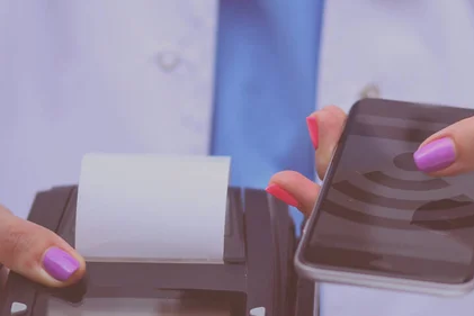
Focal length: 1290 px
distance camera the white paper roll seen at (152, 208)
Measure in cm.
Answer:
50.0 centimetres.
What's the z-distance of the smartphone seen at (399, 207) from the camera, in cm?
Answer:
48.7 centimetres.
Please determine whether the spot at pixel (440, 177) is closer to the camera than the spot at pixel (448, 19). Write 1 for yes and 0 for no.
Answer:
1
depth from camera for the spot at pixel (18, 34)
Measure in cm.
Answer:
68.0 centimetres.
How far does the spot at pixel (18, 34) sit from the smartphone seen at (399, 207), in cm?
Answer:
28.3 centimetres.
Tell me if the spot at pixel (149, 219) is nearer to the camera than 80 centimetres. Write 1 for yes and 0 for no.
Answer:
1
